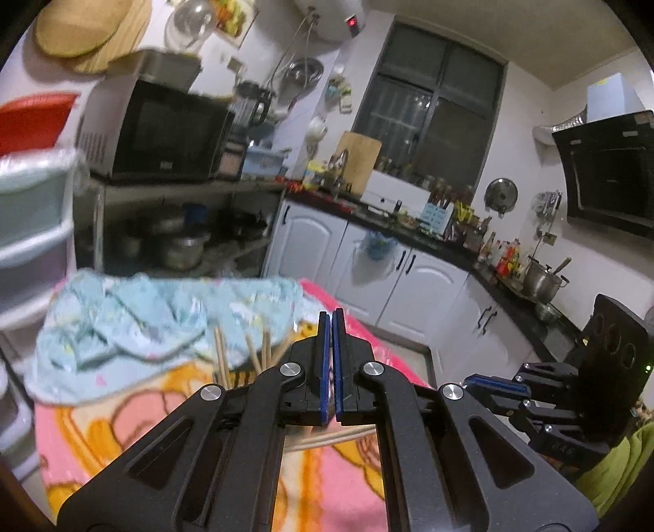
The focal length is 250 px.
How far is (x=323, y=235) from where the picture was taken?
1.534m

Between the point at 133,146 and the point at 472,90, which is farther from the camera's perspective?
the point at 472,90

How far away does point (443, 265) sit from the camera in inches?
55.60

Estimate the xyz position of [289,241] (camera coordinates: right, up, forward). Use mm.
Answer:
(-238, 125, 1597)

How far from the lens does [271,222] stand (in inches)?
61.64

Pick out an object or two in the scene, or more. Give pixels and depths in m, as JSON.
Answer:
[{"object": "light blue cloth", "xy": [143, 318], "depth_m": 0.377}]

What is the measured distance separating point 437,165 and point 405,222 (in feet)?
2.123

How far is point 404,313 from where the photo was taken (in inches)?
61.49

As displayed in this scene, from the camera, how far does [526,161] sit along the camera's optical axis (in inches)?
58.59

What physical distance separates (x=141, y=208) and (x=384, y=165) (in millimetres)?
1724

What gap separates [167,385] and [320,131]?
1.794 meters

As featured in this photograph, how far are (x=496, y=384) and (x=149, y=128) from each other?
31.00 inches

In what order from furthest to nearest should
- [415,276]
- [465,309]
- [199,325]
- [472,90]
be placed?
[472,90]
[415,276]
[465,309]
[199,325]

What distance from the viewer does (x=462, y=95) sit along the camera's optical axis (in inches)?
64.06

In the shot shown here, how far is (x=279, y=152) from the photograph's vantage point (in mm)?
1316

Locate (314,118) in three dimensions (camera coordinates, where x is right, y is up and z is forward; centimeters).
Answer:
(-9.1, 104.2, 164.2)

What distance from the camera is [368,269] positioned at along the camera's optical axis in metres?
1.529

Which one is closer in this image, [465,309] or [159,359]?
[159,359]
